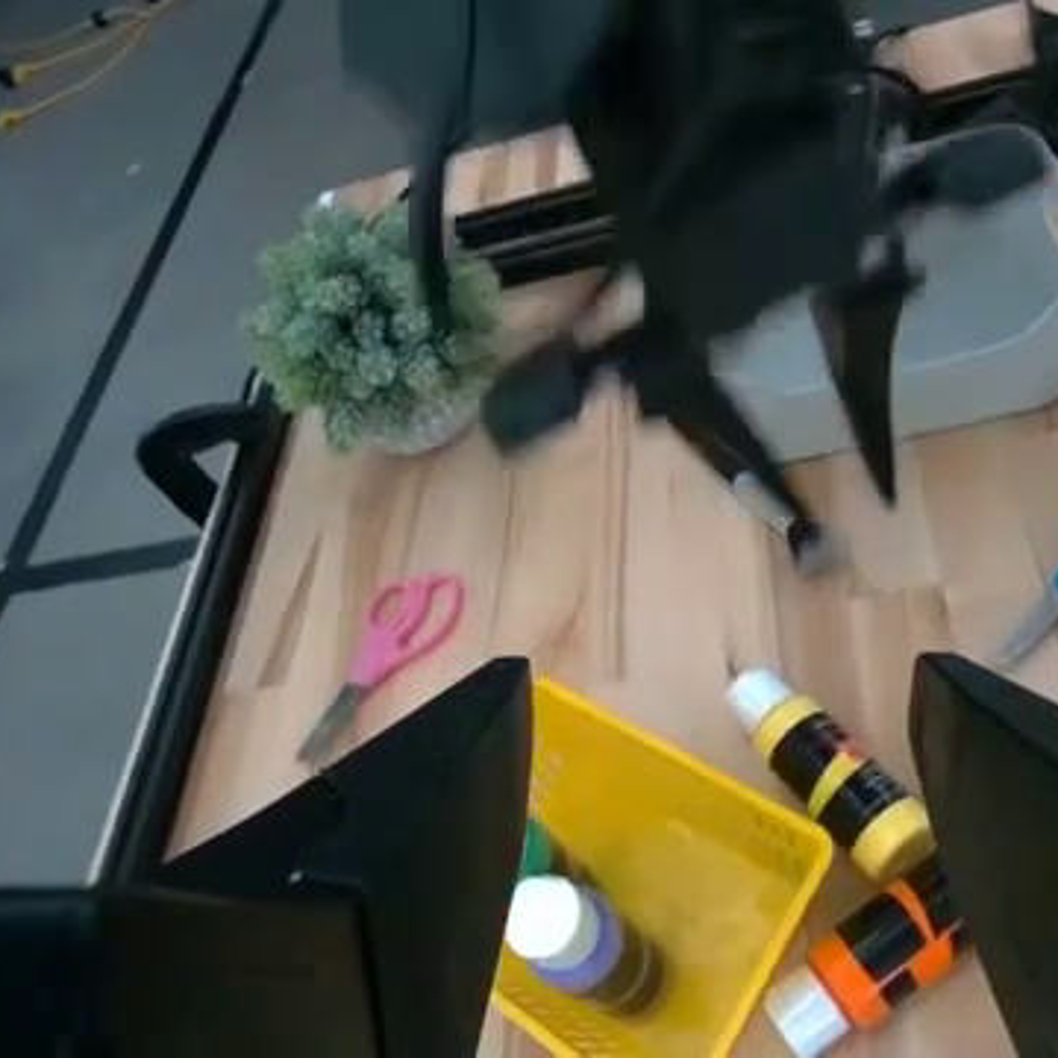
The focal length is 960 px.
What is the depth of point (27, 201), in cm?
321.4
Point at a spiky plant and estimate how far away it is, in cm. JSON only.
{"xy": [377, 310], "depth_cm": 50.3}
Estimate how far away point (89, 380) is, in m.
2.456
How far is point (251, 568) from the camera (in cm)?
58.9
